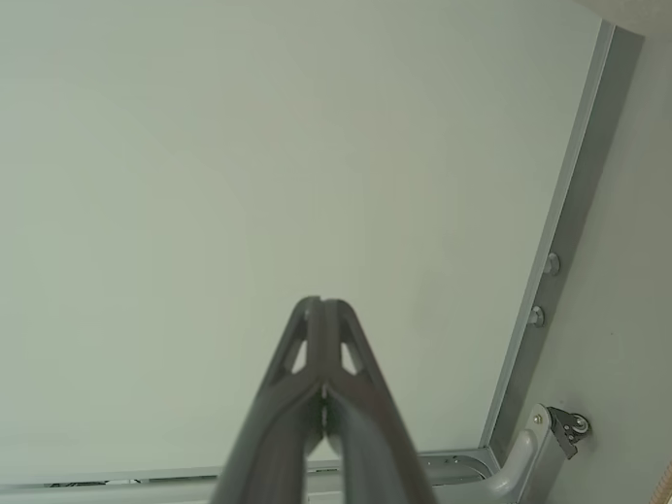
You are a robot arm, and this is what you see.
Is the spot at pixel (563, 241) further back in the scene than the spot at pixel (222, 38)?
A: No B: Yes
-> B
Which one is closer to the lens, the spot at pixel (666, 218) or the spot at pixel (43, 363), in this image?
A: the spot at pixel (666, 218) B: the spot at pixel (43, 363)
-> A
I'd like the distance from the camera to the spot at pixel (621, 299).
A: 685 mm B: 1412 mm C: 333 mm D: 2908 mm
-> A
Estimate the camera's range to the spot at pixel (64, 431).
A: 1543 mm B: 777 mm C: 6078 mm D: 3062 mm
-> B
